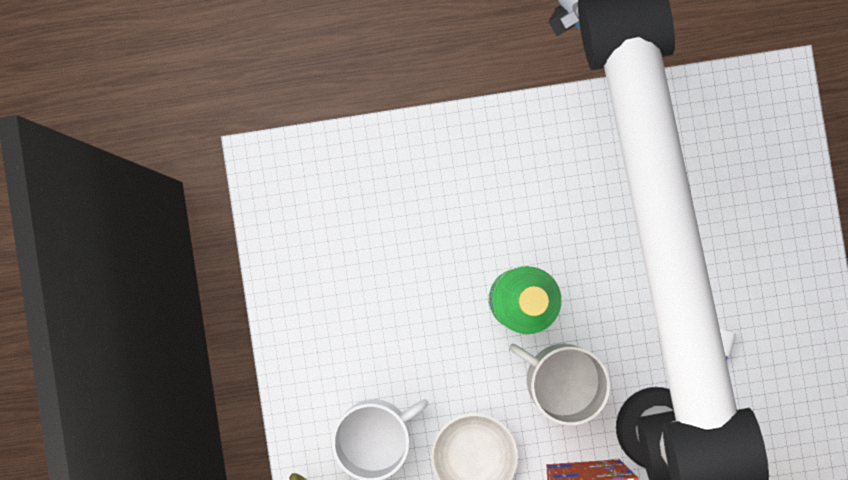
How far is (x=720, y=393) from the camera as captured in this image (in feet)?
4.599

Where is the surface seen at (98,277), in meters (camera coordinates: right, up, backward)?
(-0.384, -0.044, -1.743)

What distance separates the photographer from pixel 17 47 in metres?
2.459

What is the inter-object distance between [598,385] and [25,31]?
120.9 cm

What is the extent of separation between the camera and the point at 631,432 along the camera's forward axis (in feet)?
5.869

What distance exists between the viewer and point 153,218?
2.143m

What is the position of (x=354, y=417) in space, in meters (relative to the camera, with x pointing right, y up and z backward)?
(-0.086, -0.219, -1.825)

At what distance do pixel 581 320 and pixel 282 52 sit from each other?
0.862 metres

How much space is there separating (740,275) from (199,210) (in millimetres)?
986

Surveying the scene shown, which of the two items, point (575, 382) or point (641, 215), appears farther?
point (575, 382)

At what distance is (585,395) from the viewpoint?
182.2 cm

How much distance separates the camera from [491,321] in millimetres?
1830

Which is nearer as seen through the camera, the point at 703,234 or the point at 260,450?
the point at 703,234

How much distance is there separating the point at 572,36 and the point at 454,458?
0.896m

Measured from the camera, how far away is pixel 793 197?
183.1cm

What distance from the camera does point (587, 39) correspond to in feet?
4.918

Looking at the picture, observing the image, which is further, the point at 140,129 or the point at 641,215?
the point at 140,129

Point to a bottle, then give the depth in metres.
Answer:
(525, 299), 1.530 metres
